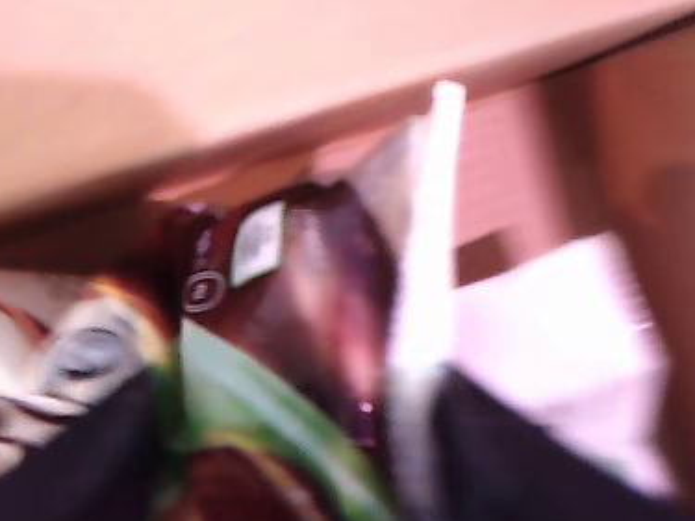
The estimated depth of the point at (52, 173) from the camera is 4.0 inches.
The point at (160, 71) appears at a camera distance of 4.1 inches.
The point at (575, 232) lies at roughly 6.8 inches from the camera.
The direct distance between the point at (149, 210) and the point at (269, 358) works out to 2.8 inches.
